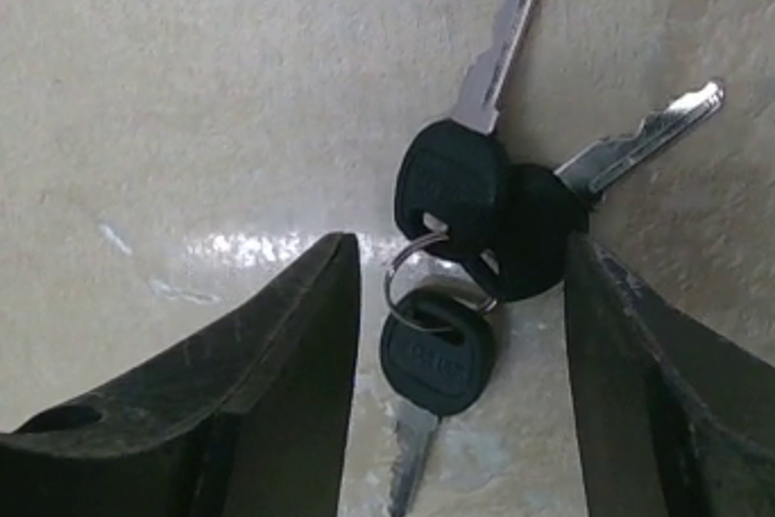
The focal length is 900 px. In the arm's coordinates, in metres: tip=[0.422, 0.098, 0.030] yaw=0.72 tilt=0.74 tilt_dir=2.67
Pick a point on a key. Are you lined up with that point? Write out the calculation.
Key: pixel (440, 357)
Where the gripper would land if lowered vertically: (471, 240)
Gap right in the picture ≈ -0.008 m
Gap up in the picture ≈ -0.024 m
Picture right, in the arm's axes = (cos(yaw), sin(yaw)) = (cos(0.72), sin(0.72)) = (0.752, 0.659)
Picture up, in the arm's axes = (-sin(yaw), cos(yaw)) = (-0.659, 0.752)
Move = gap right × picture right + gap up × picture up = -0.008 × (0.752, 0.659) + (-0.024) × (-0.659, 0.752) = (0.010, -0.023) m
Goal = tip + move = (0.422, 0.098) + (0.010, -0.023) = (0.432, 0.075) m
Distance to move = √(0.010² + (-0.023)²) = 0.025 m
Lined up (within 0.02 m)? 0.025 ≥ 0.02, so no
